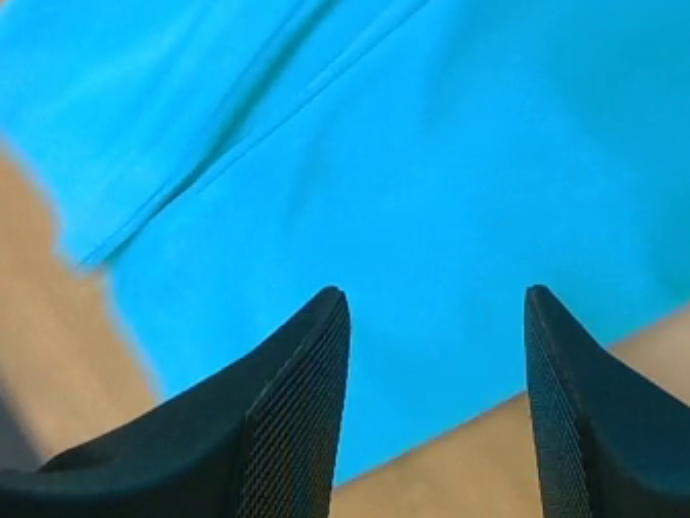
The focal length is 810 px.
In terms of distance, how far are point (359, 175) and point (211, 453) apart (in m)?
0.177

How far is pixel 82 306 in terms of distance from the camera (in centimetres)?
35.8

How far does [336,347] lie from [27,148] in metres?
0.256

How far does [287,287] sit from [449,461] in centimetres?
7.9

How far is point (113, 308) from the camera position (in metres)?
0.346

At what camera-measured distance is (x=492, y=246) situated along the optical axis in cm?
23.0

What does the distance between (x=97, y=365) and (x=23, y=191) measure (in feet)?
0.262

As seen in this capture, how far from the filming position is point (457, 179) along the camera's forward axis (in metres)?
0.231

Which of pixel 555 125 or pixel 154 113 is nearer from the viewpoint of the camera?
pixel 555 125

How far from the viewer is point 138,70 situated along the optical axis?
0.977 feet

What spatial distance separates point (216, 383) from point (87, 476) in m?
0.032

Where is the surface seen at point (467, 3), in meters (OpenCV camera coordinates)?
(0.033, -0.069, 0.213)

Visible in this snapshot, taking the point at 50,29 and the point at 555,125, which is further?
the point at 50,29

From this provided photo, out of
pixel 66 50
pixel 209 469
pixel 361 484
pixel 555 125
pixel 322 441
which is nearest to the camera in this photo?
pixel 209 469

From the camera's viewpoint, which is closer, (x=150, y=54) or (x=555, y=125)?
(x=555, y=125)

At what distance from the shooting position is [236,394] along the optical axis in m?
0.100

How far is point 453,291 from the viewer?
24.3 cm

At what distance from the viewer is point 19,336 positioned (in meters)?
0.393

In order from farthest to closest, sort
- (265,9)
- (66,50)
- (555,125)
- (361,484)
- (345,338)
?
1. (66,50)
2. (361,484)
3. (265,9)
4. (555,125)
5. (345,338)

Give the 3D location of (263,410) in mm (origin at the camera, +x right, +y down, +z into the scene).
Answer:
(-9, 17, 94)

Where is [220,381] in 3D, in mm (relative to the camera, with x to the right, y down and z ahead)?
(-15, 15, 105)

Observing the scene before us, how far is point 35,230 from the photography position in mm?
363
